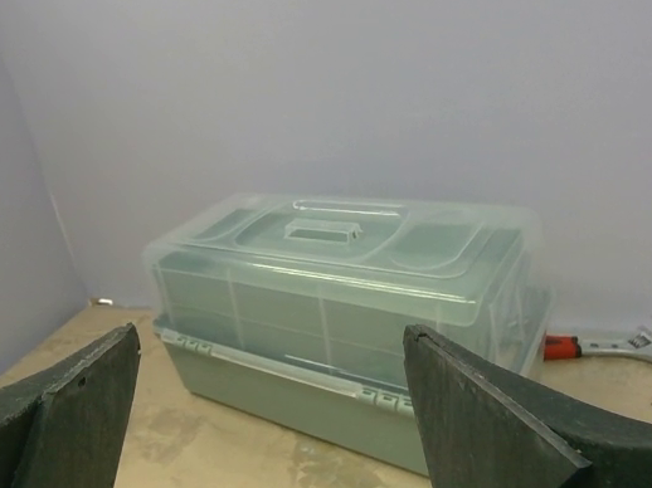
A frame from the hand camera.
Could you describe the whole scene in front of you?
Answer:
A green plastic box with a see-through lid sits on a tan, worn-looking surface, with its lid closed. A metal wrench with a red and black handle lies to the right of it, partly hidden by one of the dark gripper fingers. Plain pale grey walls stand behind and to the left.
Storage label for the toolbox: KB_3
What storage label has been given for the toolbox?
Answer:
The toolbox's storage label is KB_3.
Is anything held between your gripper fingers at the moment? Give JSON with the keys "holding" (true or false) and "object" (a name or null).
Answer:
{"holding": false, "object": null}
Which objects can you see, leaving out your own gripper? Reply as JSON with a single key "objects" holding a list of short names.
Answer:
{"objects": ["green plastic box with a clear lid", "adjustable wrench with a red and black handle"]}
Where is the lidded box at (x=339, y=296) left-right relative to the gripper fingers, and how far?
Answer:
Right 2.2 inches
